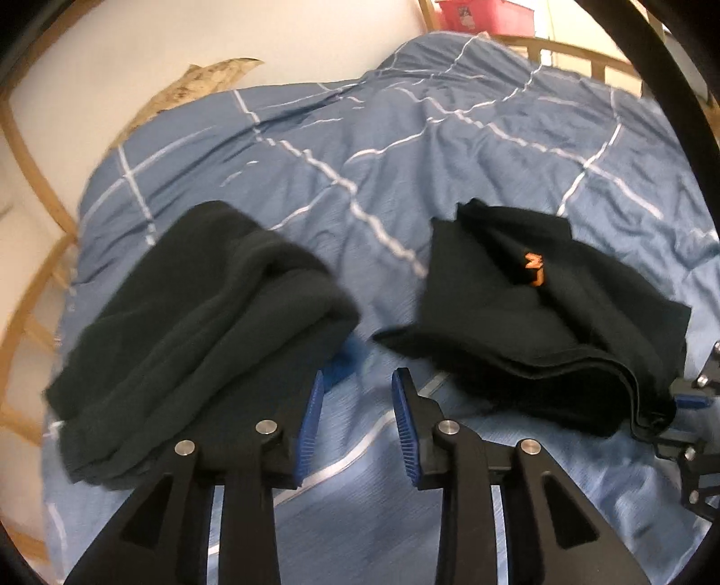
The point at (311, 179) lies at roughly 35.7 centimeters from the camera.
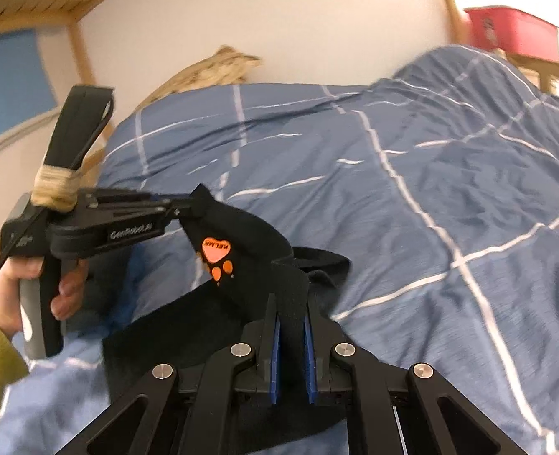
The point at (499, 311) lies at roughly 15.6 centimeters from the camera.
